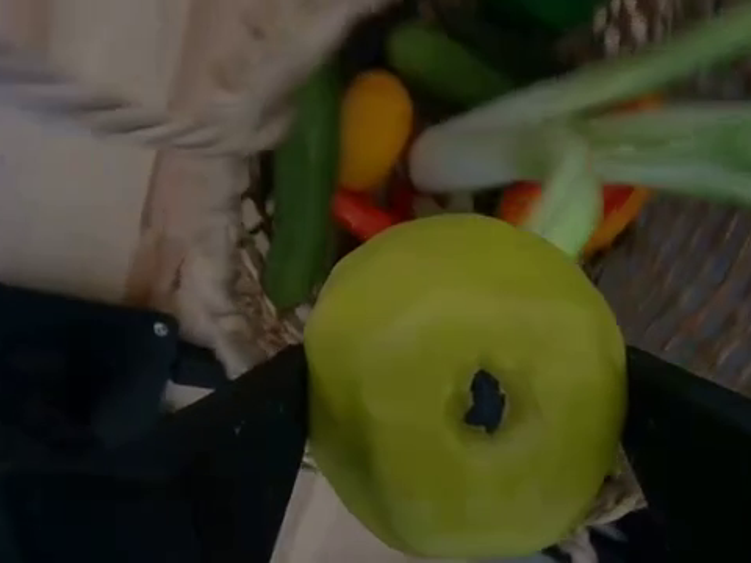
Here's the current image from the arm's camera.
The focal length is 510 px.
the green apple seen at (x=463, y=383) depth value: 0.09 m
